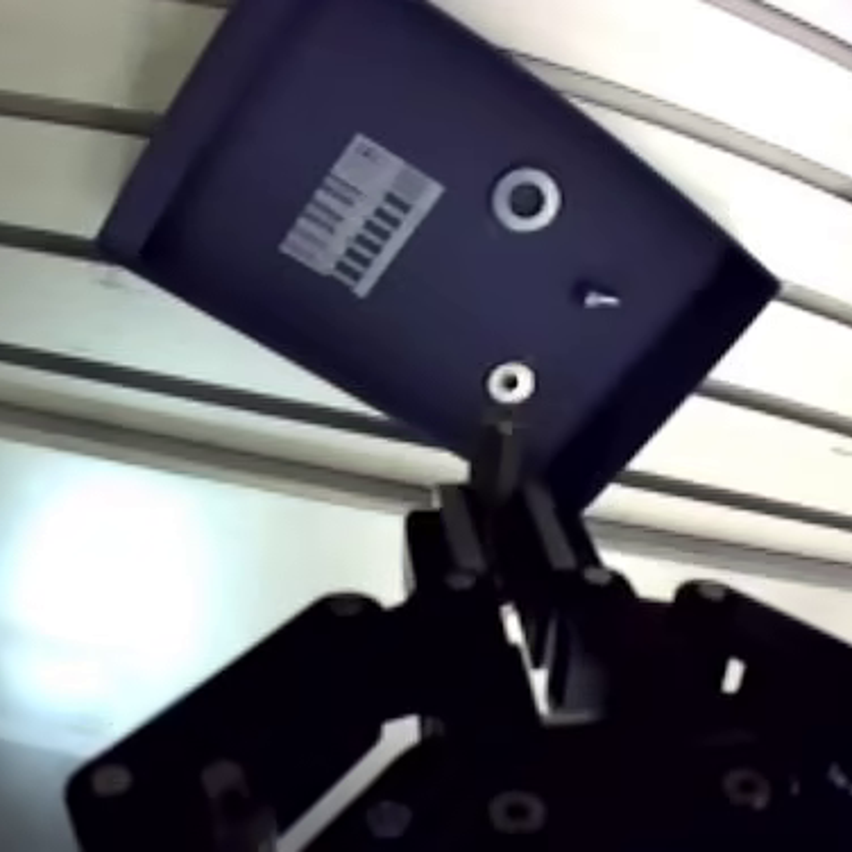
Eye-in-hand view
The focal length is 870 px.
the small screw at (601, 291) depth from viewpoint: 30.8 centimeters.
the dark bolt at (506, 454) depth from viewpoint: 16.8 centimeters.
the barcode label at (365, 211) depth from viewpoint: 29.3 centimeters.
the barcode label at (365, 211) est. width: 3.6 centimeters.
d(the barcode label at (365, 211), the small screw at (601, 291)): 9.2 centimeters.
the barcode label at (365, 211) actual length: 5.1 centimeters.
